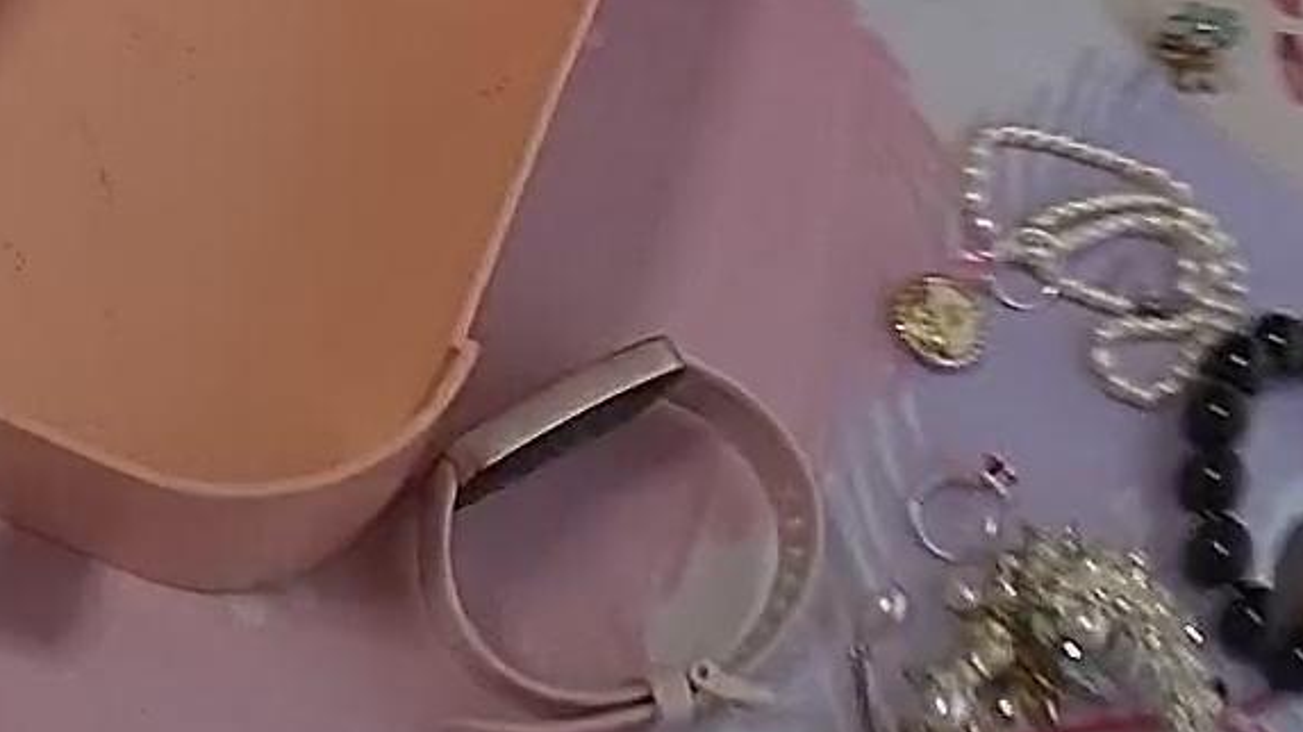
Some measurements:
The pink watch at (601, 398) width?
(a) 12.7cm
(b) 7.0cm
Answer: b
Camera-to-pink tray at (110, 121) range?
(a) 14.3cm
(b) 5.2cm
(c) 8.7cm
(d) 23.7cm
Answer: d
